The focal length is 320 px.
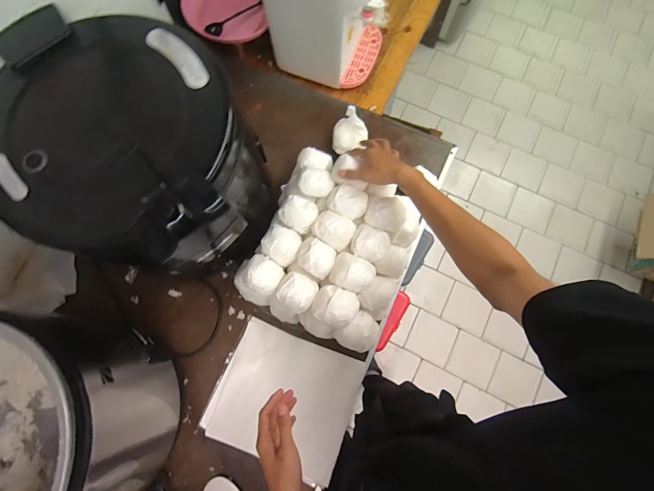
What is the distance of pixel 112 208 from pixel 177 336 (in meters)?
0.319

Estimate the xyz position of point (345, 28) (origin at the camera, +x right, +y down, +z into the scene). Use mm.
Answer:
(43, -519, 757)

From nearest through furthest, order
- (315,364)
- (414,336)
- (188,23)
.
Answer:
(315,364), (188,23), (414,336)

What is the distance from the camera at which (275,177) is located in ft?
2.825

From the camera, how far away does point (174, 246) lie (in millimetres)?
405

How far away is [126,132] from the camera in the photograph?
2.386ft

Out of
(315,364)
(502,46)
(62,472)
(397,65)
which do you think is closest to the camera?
(62,472)

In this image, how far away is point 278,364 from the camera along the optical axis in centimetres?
72.3

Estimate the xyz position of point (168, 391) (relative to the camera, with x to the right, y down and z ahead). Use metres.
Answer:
(-0.358, 0.330, 0.712)

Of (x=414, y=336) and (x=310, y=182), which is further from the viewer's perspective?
(x=414, y=336)

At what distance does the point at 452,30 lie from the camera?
192.1 cm

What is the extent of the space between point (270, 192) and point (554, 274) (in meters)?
1.577

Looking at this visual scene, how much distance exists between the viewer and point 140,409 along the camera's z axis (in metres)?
0.659

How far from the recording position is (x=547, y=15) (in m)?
2.102

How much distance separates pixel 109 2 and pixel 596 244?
2.152 metres

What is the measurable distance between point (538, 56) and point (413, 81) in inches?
32.71

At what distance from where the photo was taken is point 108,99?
69.3 centimetres

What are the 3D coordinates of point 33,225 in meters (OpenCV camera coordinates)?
(-0.430, -0.029, 0.463)

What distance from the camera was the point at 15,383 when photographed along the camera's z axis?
598mm

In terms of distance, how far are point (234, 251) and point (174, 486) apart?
504mm

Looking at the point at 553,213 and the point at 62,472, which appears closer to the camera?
the point at 62,472

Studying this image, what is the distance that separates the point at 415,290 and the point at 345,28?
114.4cm

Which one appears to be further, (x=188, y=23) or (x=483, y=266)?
(x=188, y=23)
